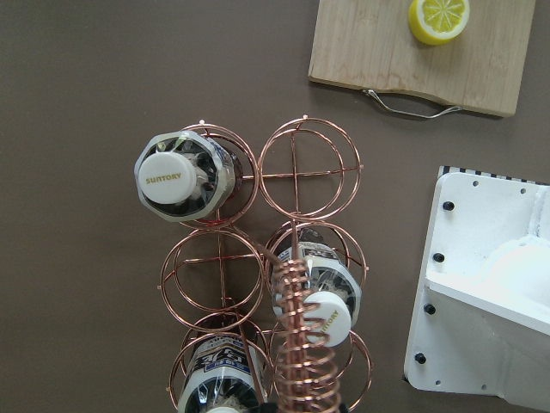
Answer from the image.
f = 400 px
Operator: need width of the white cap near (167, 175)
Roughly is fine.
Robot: roughly 3 centimetres
